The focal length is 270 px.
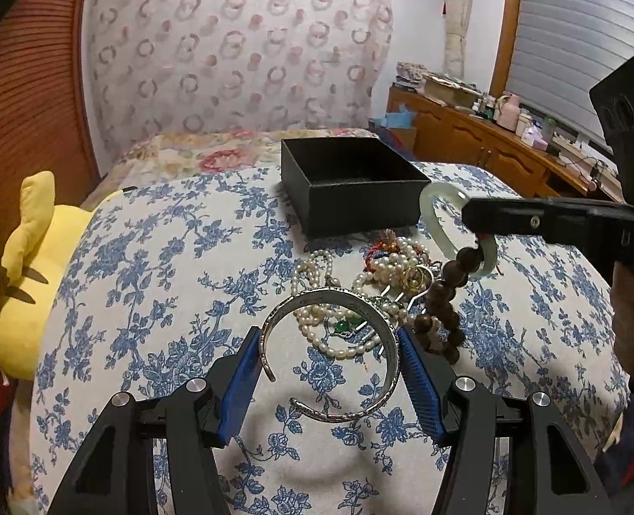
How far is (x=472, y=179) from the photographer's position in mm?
417

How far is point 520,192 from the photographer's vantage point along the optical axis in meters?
1.099

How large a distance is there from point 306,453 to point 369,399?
0.170 ft

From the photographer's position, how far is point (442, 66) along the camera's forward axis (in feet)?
5.508

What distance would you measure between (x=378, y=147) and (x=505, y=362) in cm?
28.6

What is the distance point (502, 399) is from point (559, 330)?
21.9 cm

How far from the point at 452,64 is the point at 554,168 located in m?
1.288

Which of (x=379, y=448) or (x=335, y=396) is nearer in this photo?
(x=379, y=448)

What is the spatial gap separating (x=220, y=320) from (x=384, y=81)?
2400 mm

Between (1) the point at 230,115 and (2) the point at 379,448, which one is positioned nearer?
(2) the point at 379,448

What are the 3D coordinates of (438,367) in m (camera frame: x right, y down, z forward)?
(0.042, 0.038, 0.083)

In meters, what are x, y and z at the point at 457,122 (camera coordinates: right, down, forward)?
(0.872, -0.856, 1.405)

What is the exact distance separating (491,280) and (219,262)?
0.845ft

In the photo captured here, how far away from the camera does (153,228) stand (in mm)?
259

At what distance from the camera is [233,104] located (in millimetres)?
1735

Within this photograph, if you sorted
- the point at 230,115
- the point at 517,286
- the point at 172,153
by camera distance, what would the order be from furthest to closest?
the point at 230,115
the point at 172,153
the point at 517,286

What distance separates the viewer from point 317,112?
77.24 inches

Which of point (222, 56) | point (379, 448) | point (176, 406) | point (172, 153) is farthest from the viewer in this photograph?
point (222, 56)

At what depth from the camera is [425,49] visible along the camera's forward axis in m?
1.727

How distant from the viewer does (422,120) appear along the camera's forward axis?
67.26 inches

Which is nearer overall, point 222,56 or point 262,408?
point 262,408

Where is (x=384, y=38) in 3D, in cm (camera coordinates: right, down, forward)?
(49.9, -173.8, 160.5)

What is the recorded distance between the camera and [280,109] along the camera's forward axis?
1.873 metres
